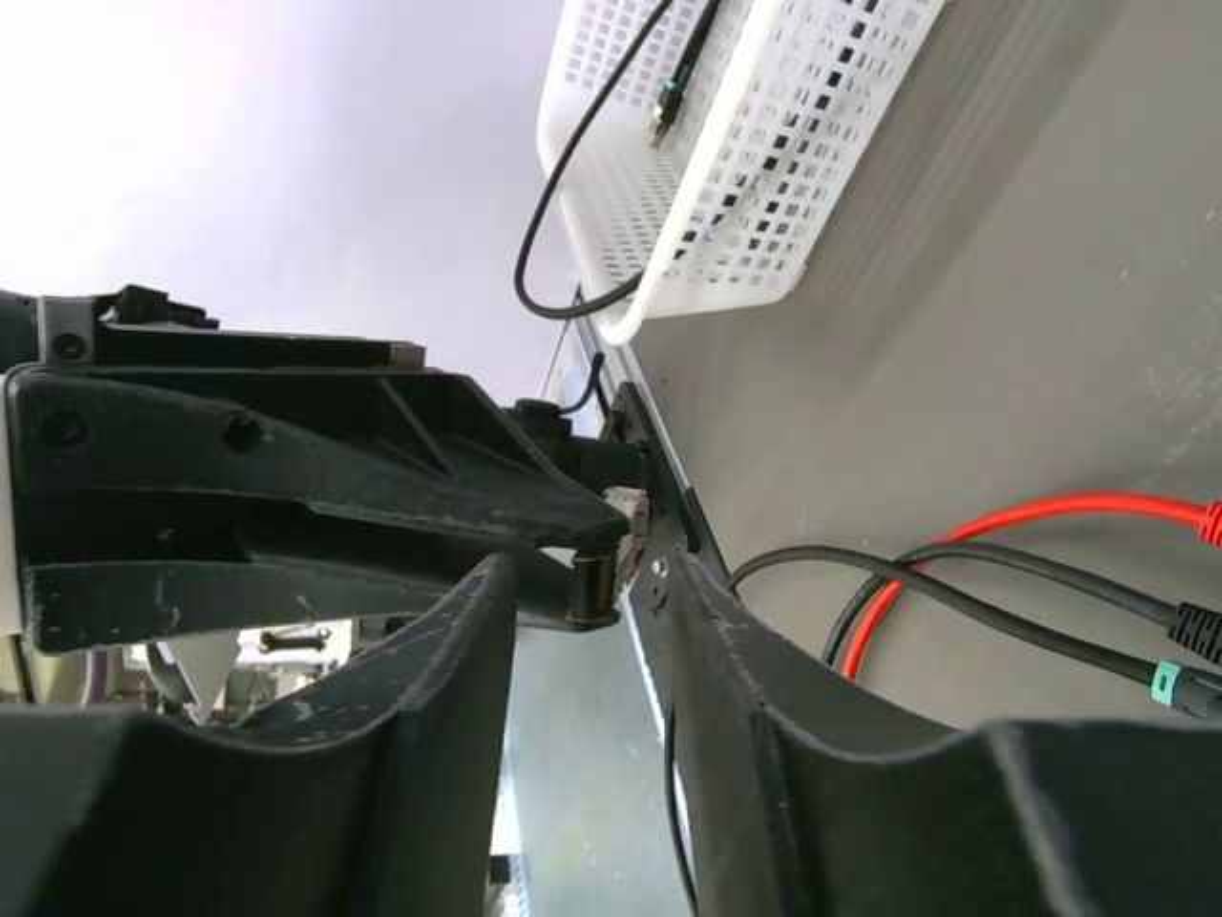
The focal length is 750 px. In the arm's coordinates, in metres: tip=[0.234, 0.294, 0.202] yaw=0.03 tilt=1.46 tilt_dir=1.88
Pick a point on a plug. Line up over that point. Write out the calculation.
Plug: at (1190, 688)
Where the gripper would land: (597, 567)
Error right in the picture ≈ 0.014 m
Error up in the picture ≈ -0.018 m
Picture right, in the arm's axes = (cos(yaw), sin(yaw)) = (cos(0.03), sin(0.03)) = (1.000, 0.030)
Picture up, in the arm's axes = (-sin(yaw), cos(yaw)) = (-0.030, 1.000)
Move = error right × picture right + error up × picture up = 0.014 × (1.000, 0.030) + (-0.018) × (-0.030, 1.000) = (0.015, -0.018) m
Target = tip + move = (0.234, 0.294) + (0.015, -0.018) = (0.249, 0.276) m
Distance to move = √(0.015² + (-0.018)²) = 0.023 m
Lined up already (within 0.02 m)? 0.023 ≥ 0.02, so no
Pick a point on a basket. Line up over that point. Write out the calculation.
Basket: at (718, 211)
Where the gripper would land: (597, 567)
Error right in the picture ≈ -0.101 m (measured in the arm's xy plane; from this camera angle, the point appears right of the landing spot)
Error up in the picture ≈ 0.209 m
Picture right, in the arm's axes = (cos(yaw), sin(yaw)) = (cos(0.03), sin(0.03)) = (1.000, 0.030)
Picture up, in the arm's axes = (-sin(yaw), cos(yaw)) = (-0.030, 1.000)
Move = error right × picture right + error up × picture up = -0.101 × (1.000, 0.030) + 0.209 × (-0.030, 1.000) = (-0.107, 0.206) m
Target = tip + move = (0.234, 0.294) + (-0.107, 0.206) = (0.127, 0.500) m
Distance to move = √((-0.107)² + 0.206²) = 0.232 m
Lined up already (within 0.02 m)? 0.232 ≥ 0.02, so no
